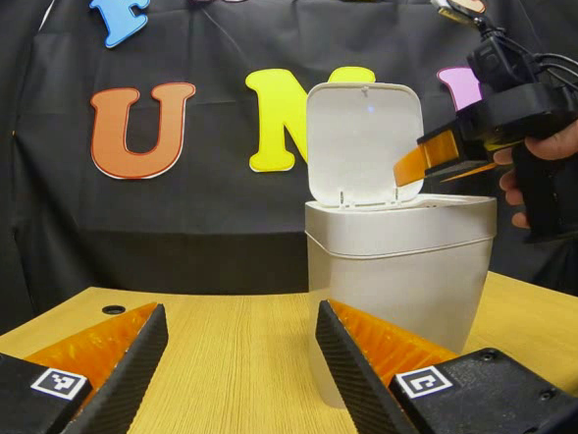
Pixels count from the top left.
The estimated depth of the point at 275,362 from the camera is 41.9 cm.
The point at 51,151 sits 62.2 cm from the camera.
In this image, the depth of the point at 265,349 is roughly 45.7 cm.
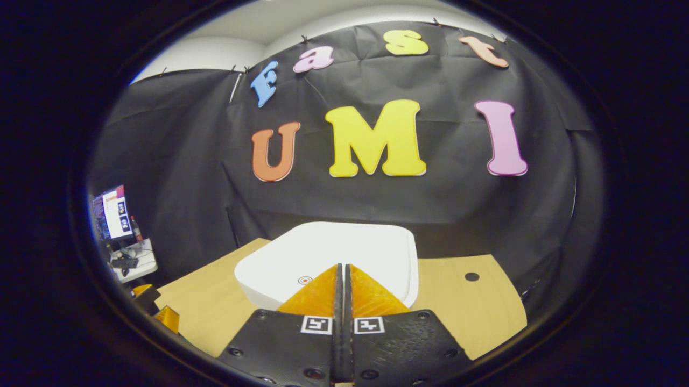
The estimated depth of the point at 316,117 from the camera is 62.0 cm.
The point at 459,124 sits 41.9 cm from the camera.
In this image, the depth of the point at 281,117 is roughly 69.0 cm.
